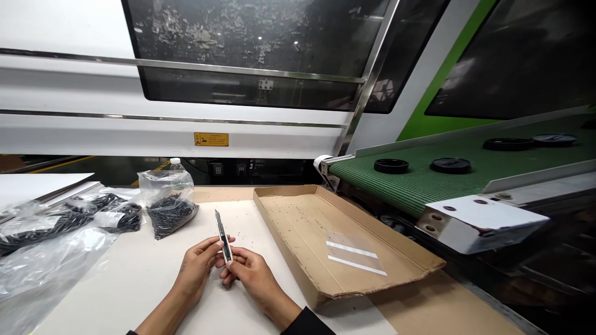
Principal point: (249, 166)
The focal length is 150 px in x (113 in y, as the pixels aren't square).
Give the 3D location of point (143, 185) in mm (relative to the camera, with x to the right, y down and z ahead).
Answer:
(-315, 76, 437)

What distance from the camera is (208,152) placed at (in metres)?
0.691

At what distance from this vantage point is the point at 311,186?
2.257 feet

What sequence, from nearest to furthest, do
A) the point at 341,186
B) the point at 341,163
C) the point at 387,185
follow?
the point at 387,185, the point at 341,163, the point at 341,186

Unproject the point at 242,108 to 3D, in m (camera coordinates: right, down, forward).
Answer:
(-0.039, -0.379, 0.733)

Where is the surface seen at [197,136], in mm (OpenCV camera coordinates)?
(-233, -176, 649)

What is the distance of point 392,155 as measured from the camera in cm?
51.1

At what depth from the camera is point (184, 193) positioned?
477mm

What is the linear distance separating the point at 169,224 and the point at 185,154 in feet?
1.329

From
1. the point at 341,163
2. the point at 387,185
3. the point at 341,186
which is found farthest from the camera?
the point at 341,186

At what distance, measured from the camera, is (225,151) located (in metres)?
0.697

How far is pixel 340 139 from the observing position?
692 mm

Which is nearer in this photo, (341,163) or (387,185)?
(387,185)

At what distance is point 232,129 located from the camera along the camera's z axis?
0.633 metres

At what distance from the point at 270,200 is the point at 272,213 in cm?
9.1

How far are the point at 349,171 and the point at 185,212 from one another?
1.807 feet

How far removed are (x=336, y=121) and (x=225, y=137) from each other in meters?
0.497

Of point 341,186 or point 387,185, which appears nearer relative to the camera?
point 387,185

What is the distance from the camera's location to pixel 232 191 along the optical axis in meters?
0.696

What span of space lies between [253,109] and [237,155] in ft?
1.011

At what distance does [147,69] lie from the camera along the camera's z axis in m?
0.499

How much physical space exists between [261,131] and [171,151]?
42.9cm
